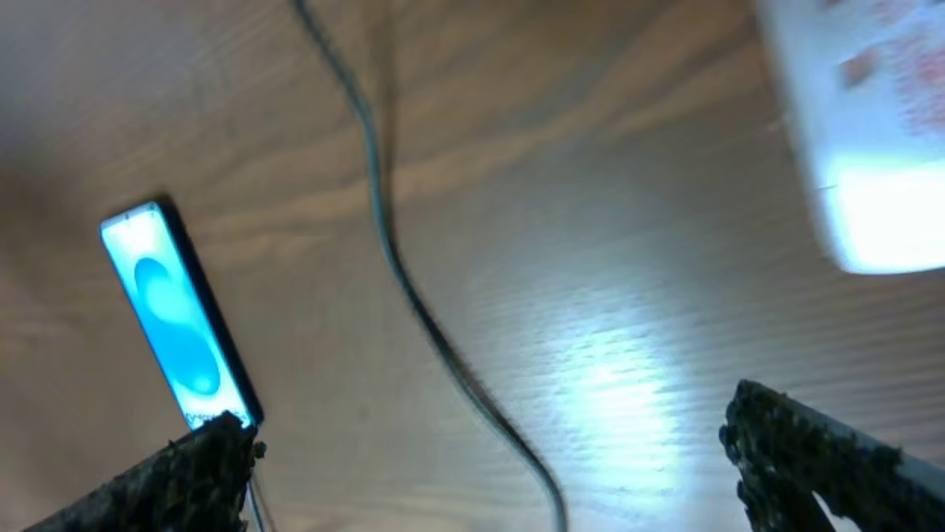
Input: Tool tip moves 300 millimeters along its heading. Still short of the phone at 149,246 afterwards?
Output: No
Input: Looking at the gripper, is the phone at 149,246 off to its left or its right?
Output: Left
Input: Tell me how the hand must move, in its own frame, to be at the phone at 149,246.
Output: Left by 199 millimeters; down by 42 millimeters; forward by 200 millimeters
